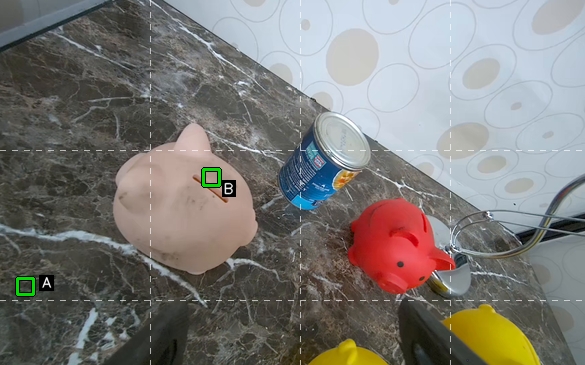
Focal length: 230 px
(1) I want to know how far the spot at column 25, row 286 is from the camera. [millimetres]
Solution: 177 mm
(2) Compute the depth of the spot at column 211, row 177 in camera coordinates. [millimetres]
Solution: 183 mm
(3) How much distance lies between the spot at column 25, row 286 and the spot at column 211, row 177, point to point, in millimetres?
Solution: 165 mm
